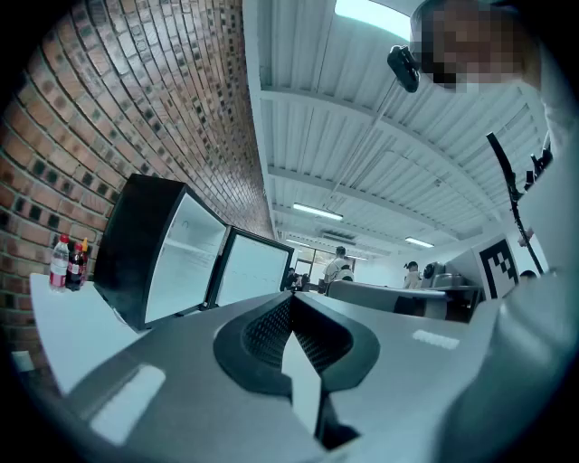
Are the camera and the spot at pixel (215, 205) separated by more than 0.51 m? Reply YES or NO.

YES

